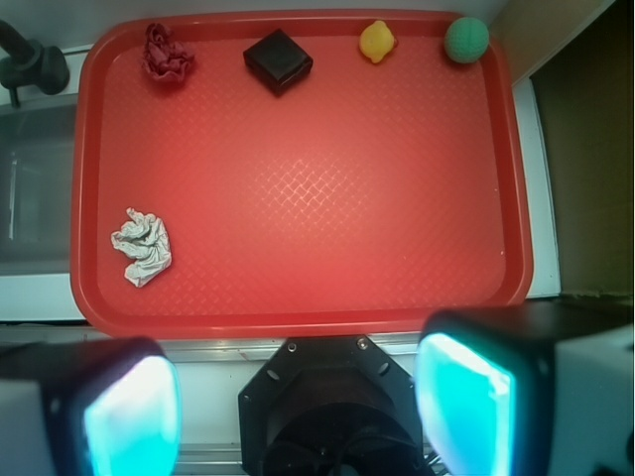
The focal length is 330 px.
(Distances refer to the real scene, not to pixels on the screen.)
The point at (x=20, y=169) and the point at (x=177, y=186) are seven inches apart.
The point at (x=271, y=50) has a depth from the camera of twelve inches.
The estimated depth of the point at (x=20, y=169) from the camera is thirteen inches.
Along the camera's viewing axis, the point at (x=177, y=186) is twelve inches out.
